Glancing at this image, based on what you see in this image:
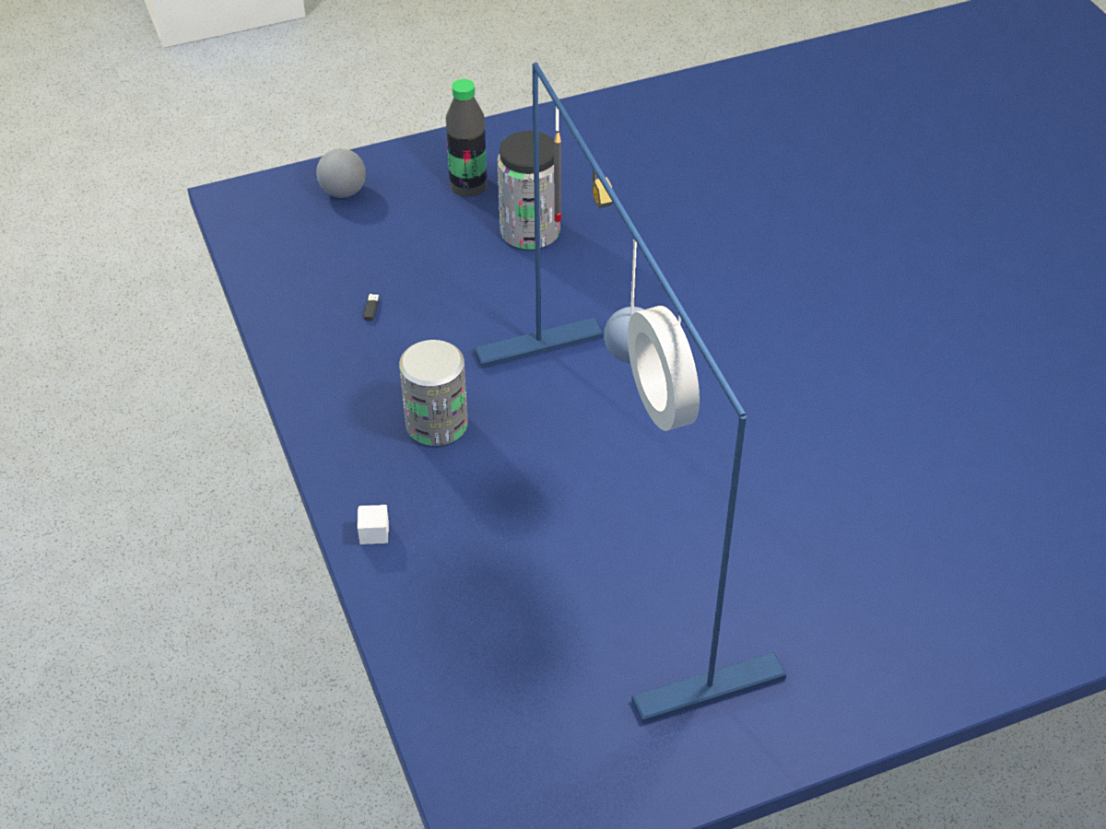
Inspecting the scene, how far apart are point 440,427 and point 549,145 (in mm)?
424

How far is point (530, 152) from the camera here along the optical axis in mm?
2032

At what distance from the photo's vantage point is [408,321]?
2.028m

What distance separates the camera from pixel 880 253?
2112mm

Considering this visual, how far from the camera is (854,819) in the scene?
247.3 cm

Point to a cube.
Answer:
(372, 524)

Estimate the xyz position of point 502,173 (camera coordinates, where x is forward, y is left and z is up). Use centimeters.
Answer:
(204.1, 6.4, 30.8)

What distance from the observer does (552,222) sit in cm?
209.6

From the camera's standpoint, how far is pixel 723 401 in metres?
1.932

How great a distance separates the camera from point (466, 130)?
2.112 m

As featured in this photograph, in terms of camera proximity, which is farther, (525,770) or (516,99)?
(516,99)

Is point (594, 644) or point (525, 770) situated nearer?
point (525, 770)

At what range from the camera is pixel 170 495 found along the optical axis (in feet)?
9.584

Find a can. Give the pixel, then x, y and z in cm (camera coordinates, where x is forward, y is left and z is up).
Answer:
(434, 392), at (181.3, 13.4, 2.5)

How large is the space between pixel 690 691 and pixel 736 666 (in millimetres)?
58

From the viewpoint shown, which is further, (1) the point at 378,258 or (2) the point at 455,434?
(1) the point at 378,258

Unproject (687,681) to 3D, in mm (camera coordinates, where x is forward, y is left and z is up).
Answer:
(1647, -138, -275)

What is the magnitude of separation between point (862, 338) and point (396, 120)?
1.928m

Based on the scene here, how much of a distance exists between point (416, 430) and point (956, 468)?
630mm
